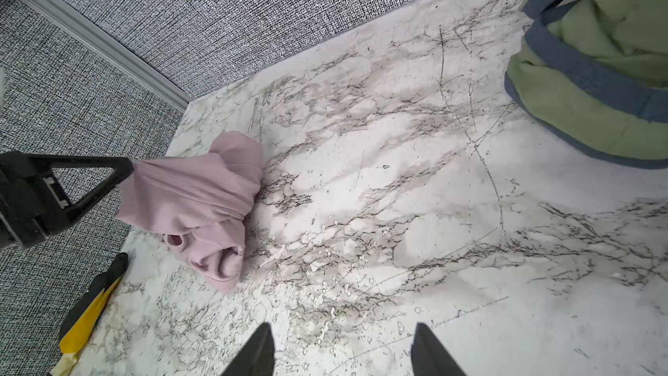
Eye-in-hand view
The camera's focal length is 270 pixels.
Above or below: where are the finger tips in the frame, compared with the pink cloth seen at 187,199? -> below
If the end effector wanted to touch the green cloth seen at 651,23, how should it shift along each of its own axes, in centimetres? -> right by 18.4 cm, up by 9.8 cm, forward by 11.7 cm
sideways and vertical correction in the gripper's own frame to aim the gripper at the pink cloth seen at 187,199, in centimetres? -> left by 19.4 cm, down by 7.6 cm
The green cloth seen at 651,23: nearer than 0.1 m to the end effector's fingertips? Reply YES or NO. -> NO
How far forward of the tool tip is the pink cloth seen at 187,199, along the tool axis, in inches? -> 9.2 in
